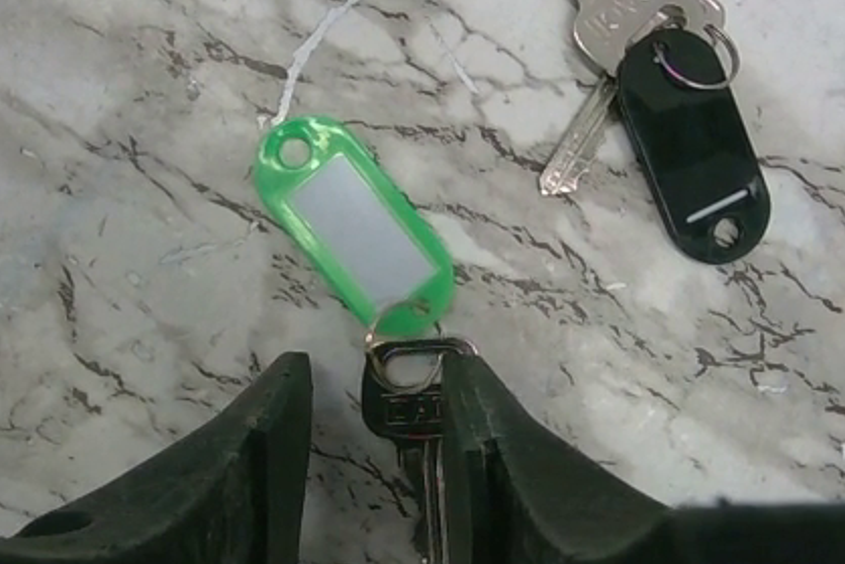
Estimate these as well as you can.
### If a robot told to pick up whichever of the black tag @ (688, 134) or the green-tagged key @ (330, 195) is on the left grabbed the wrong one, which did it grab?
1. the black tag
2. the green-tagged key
1

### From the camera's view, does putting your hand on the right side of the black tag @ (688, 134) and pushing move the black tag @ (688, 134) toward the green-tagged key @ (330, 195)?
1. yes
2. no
1

